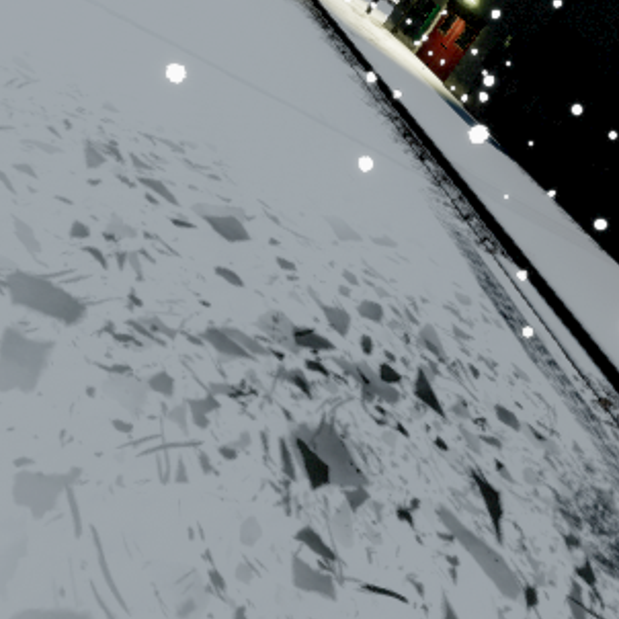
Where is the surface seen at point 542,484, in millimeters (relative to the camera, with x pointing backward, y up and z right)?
(-4977, -1274, 1745)

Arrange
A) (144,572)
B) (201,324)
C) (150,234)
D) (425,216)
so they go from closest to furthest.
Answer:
(144,572), (201,324), (150,234), (425,216)

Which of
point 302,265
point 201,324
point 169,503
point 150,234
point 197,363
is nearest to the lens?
point 169,503

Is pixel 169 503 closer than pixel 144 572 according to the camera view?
No

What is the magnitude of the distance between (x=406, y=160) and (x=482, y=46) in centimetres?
1084

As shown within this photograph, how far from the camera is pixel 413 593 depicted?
3.51 meters

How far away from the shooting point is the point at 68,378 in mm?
3357

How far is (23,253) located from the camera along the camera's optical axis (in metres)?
3.80

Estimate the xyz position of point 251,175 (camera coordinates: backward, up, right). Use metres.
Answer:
(-6.38, 1.33, -0.55)

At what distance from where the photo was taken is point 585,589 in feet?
14.1

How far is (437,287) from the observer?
22.6ft

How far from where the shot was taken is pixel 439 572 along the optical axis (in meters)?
3.73

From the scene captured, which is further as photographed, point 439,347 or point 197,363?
point 439,347

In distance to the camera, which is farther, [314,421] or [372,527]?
[314,421]

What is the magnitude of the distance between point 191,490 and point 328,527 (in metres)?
0.75

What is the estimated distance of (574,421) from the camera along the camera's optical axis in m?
6.22

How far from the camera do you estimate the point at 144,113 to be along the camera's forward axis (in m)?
6.09

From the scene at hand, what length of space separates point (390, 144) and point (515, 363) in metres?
5.39

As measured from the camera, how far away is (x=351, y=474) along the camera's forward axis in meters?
3.92

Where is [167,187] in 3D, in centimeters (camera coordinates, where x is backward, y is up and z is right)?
(-527, 99, -111)

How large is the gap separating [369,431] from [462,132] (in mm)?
11720

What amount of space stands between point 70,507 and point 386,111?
36.0 feet

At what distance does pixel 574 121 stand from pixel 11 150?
13859 mm
